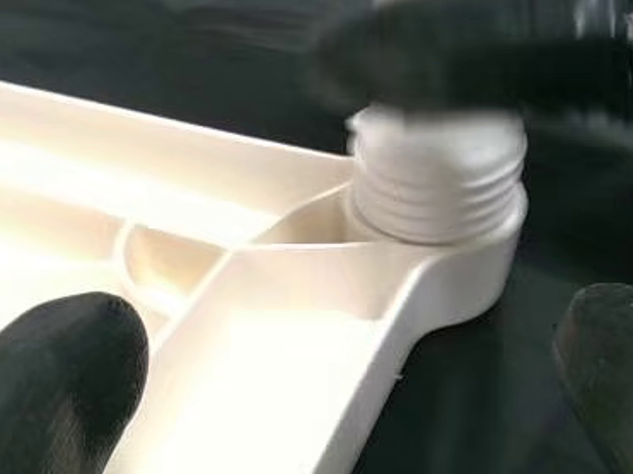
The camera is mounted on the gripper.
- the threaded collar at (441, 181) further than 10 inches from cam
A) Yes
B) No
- B)
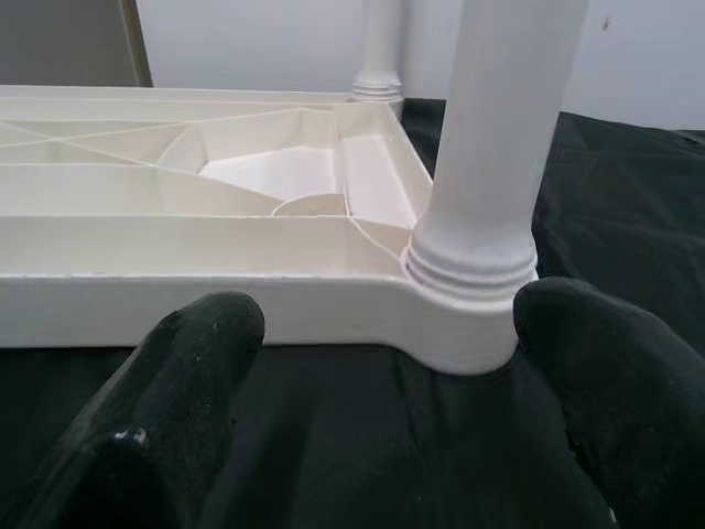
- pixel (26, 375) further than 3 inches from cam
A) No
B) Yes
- B)
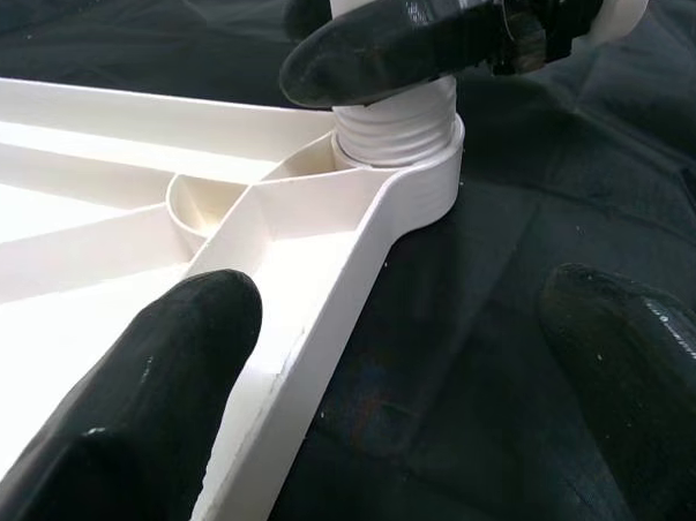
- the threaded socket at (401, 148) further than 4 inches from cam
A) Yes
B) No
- A)
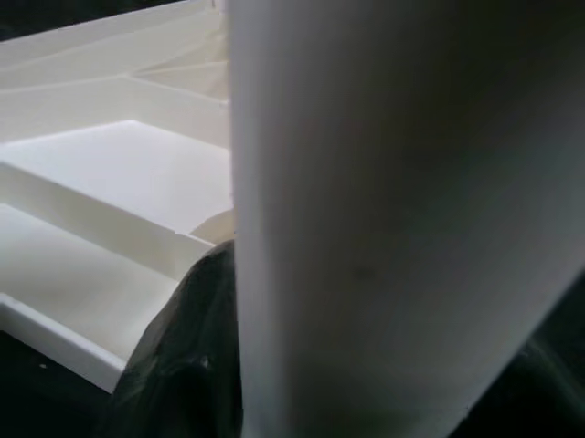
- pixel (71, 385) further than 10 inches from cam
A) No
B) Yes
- A)
